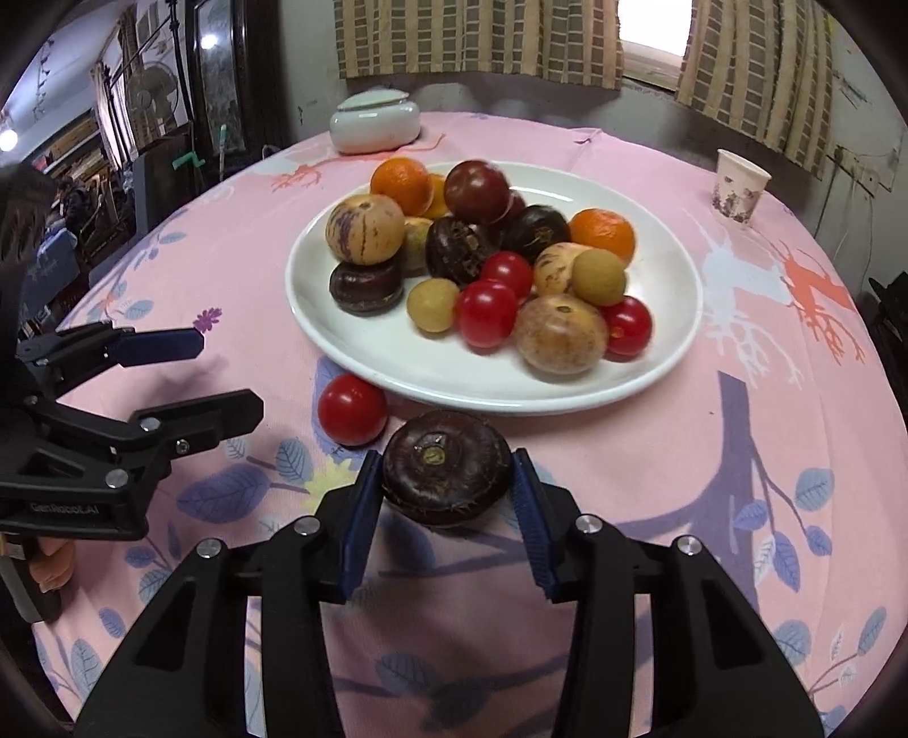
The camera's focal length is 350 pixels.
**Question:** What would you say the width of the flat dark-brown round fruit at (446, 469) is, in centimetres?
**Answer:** 4.3

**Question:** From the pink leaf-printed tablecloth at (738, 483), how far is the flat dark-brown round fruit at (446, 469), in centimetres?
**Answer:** 14.6

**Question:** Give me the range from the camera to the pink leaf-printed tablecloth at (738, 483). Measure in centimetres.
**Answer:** 12.1

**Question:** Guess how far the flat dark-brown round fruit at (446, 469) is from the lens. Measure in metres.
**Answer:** 0.108

